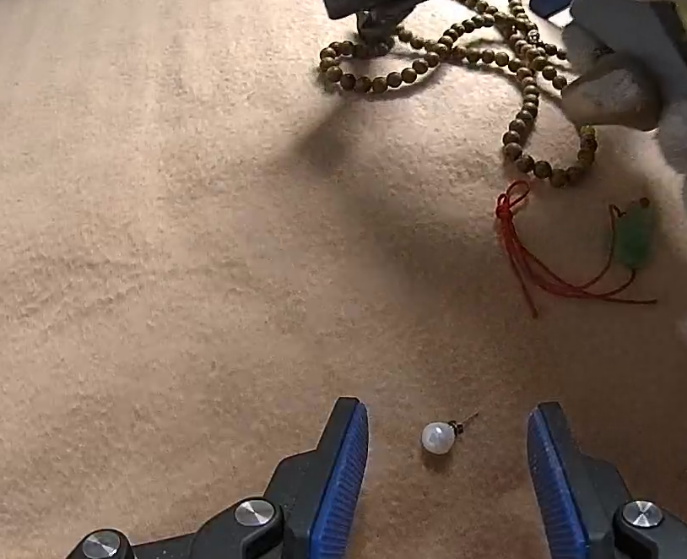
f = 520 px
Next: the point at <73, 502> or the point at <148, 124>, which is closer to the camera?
the point at <73, 502>
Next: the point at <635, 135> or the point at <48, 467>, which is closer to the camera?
the point at <48, 467>
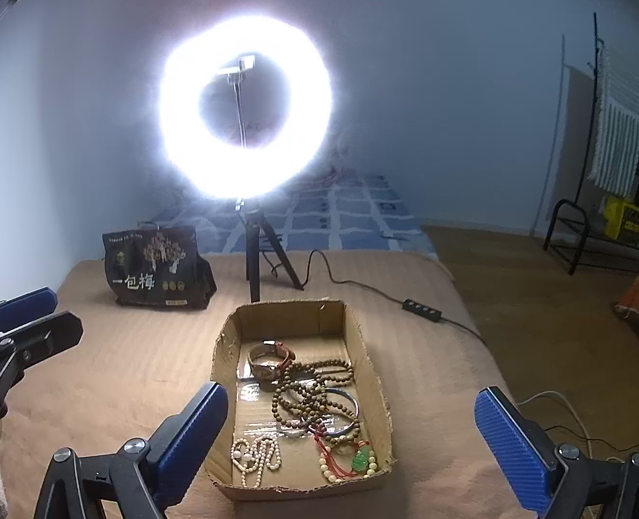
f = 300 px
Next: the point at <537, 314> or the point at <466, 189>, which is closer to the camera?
the point at <537, 314>
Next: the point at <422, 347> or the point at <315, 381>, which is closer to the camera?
the point at <315, 381>
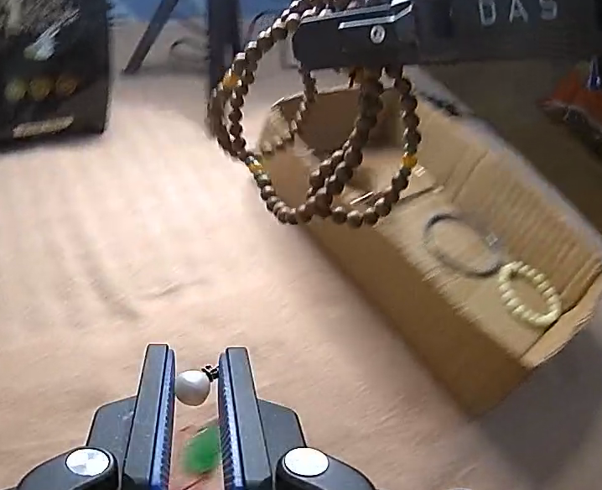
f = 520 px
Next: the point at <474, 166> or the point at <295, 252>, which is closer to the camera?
the point at <295, 252>
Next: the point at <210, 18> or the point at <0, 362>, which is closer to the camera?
the point at <0, 362>
